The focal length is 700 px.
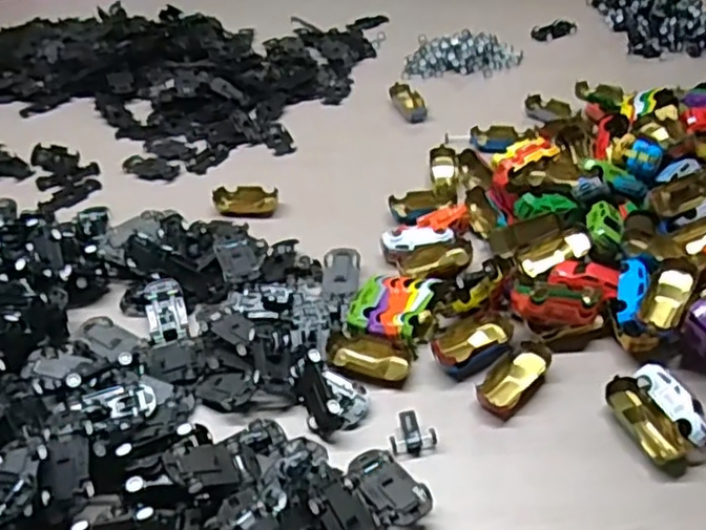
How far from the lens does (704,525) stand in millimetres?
424

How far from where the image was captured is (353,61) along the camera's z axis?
2.970 feet

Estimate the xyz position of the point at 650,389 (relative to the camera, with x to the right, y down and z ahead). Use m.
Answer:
(0.204, 0.085, 0.475)

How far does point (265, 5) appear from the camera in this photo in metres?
1.039

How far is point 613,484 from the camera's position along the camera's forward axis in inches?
17.64

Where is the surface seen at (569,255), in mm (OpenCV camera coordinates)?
(181, -8, 582)

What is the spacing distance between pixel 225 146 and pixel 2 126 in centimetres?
29.2

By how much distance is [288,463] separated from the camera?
440 mm

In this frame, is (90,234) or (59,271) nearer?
(59,271)

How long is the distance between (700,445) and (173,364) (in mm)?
367

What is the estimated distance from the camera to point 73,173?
29.59 inches

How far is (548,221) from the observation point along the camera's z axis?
609 mm

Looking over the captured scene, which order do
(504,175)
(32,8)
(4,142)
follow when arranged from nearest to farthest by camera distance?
(504,175) → (4,142) → (32,8)

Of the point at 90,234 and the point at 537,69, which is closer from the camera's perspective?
the point at 90,234

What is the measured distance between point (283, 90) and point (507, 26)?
0.344m

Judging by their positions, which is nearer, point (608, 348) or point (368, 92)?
point (608, 348)

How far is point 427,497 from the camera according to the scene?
0.430 m

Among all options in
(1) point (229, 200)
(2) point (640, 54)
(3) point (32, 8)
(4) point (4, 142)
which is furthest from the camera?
(3) point (32, 8)

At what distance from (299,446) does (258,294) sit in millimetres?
152

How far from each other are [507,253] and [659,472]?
8.48 inches

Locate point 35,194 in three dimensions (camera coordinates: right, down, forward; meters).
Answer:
(-0.332, -0.074, 0.726)

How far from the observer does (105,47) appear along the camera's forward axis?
2.957 feet

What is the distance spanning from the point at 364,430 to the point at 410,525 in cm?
7.9
